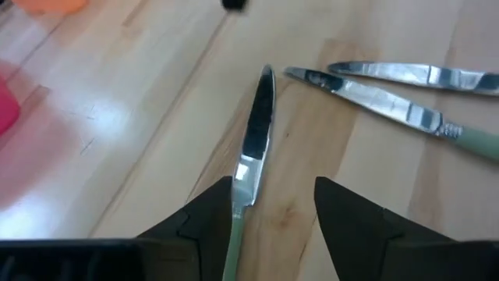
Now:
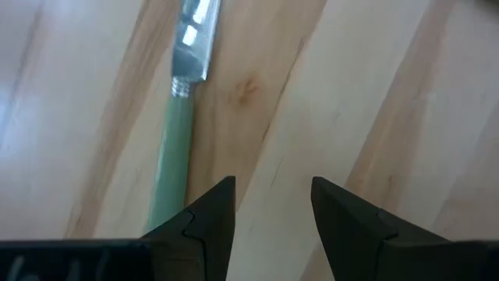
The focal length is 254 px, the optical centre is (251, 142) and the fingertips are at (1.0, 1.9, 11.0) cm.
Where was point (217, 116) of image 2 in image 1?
[261, 237]
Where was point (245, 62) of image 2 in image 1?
[285, 193]
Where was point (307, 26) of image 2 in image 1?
[334, 162]
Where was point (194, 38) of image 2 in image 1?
[245, 175]
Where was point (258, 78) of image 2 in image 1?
[296, 205]
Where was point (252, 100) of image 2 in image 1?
[291, 223]
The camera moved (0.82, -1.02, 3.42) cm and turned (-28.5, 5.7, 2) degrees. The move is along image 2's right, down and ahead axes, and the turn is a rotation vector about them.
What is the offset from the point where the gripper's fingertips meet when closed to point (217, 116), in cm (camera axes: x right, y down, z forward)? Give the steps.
Match in image 1: (261, 237)
Lens distortion: small
Without the rotation = (261, 237) rotated by (28.5, -5.7, -2) degrees = (236, 106)
Shift in x = 236 - 217 = 19 px
Pixels from centre = 236 - 251 = -15 px
Depth = (focal length * move right - pixels from centre * move ahead) / shift = (254 * 0.82 - (-15) * 3.42) / 19 = (208.28 - (-51.3)) / 19 = 259.58 / 19 = 13.7 cm
Right of the camera = (x - centre x) * depth / focal length = (217 - 251) * 13.7 / 254 = -1.8 cm
Down from the camera = (y - centre y) * depth / focal length = (116 - 142) * 13.7 / 254 = -1.4 cm
Offset = (right, down, depth) - fingertips = (-1.8, -1.4, 13.7) - (1.0, 1.9, 11.0) = (-2.8, -3.3, 2.7) cm
Between the fingers? no
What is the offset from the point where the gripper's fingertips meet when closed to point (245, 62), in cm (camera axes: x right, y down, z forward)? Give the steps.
Match in image 1: (285, 193)
Lens distortion: small
Without the rotation = (285, 193) rotated by (28.5, -5.7, -2) degrees = (259, 63)
Shift in x = 259 - 245 = 14 px
Pixels from centre = 259 - 251 = 8 px
Depth = (focal length * move right - pixels from centre * move ahead) / shift = (254 * 0.82 - 8 * 3.42) / 14 = (208.28 - 27.36) / 14 = 180.92 / 14 = 12.9 cm
Right of the camera = (x - centre x) * depth / focal length = (245 - 251) * 12.9 / 254 = -0.3 cm
Down from the camera = (y - centre y) * depth / focal length = (62 - 142) * 12.9 / 254 = -4.1 cm
Offset = (right, down, depth) - fingertips = (-0.3, -4.1, 12.9) - (1.0, 1.9, 11.0) = (-1.3, -6.0, 1.9) cm
Between the fingers? no
